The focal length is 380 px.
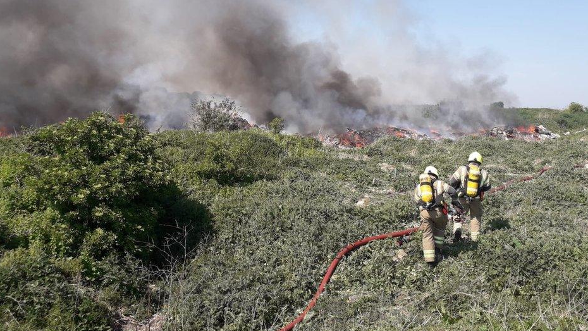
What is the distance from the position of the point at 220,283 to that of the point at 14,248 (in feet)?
11.5

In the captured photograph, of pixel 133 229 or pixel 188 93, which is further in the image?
pixel 188 93

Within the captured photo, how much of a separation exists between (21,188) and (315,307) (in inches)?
259

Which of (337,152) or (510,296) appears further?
(337,152)

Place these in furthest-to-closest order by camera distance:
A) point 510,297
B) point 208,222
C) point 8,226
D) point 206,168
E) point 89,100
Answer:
1. point 89,100
2. point 206,168
3. point 208,222
4. point 8,226
5. point 510,297

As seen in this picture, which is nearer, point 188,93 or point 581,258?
point 581,258

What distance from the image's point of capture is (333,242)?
23.3 feet

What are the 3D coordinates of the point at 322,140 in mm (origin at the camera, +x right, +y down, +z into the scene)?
(1755, -1543, 23185)

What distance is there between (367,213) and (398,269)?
7.36 ft

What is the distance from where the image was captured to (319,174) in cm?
1224

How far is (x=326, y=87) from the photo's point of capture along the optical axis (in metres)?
28.6

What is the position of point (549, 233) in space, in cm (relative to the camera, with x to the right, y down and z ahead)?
(476, 127, 706)

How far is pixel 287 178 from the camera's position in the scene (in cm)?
1152

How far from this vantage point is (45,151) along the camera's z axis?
8.21 m

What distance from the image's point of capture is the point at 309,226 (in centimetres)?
769

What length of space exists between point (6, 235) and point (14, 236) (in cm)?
10

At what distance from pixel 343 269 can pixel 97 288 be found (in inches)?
157

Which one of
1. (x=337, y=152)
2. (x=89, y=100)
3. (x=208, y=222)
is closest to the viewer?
(x=208, y=222)

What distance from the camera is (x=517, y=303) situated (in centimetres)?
486

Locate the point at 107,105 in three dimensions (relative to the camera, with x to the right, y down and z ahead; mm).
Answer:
(-11667, -3751, 23784)

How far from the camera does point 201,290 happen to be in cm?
611

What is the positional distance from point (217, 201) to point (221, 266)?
2.99 metres

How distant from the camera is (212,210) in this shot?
8954 mm
